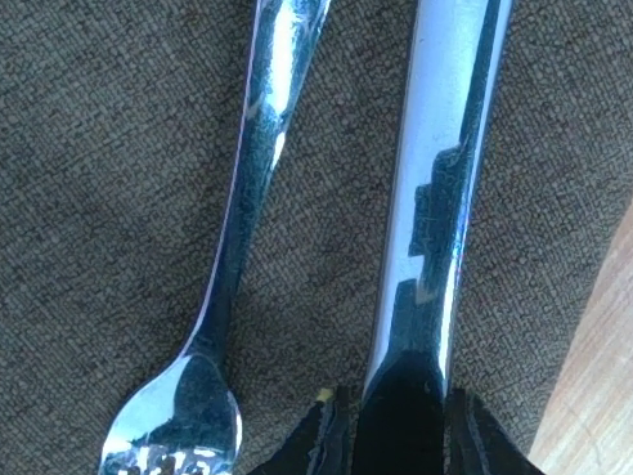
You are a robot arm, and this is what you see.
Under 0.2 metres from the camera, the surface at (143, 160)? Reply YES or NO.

YES

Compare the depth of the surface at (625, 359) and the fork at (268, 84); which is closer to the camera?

Depth-wise, of the surface at (625, 359) and the fork at (268, 84), the nearer is the fork at (268, 84).

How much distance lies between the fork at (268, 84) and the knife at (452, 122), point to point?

The Euclidean distance from the fork at (268, 84) to the knife at (452, 122) measures 0.029 metres.

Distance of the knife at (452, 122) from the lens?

The camera sees the knife at (452, 122) at a depth of 0.129 metres.

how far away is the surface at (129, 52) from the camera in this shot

From where the picture was taken, the surface at (129, 52) is about 0.128 metres away.

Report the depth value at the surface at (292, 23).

In camera coordinates, the surface at (292, 23) has a depth of 0.129 metres.

